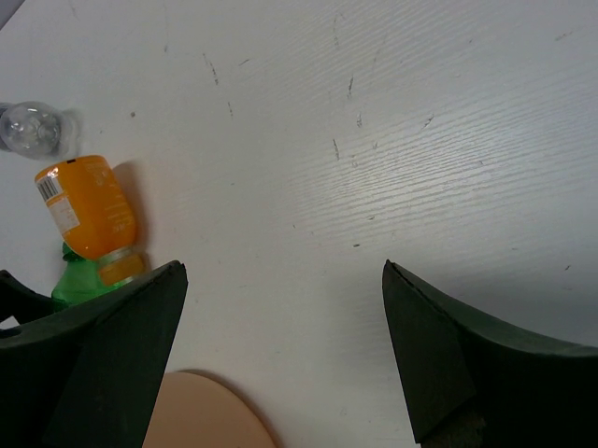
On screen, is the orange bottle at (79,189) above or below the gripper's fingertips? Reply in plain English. In the image, the orange bottle at (79,189) is above the gripper's fingertips.
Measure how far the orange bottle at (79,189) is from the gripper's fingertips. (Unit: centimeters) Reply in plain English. Roughly 25.9 cm.
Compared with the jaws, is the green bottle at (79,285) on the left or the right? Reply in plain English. From what I can see, left.
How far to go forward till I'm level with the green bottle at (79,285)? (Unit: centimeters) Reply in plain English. About 10.5 cm.
